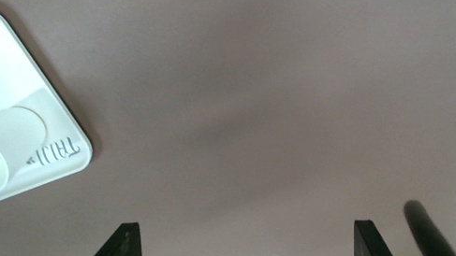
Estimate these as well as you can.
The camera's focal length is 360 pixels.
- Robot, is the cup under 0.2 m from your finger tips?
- no
